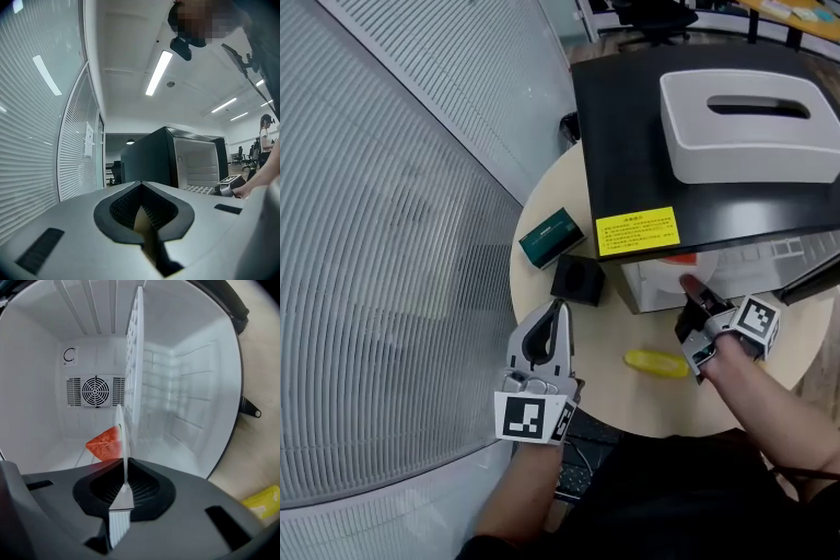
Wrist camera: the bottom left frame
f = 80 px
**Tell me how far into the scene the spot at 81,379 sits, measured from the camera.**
It's roughly 19.6 cm from the lens.

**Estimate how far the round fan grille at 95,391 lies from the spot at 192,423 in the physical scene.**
~28.1 cm

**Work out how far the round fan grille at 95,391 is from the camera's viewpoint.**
Approximately 21.2 cm.

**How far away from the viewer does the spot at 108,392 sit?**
Its depth is about 22.6 cm.

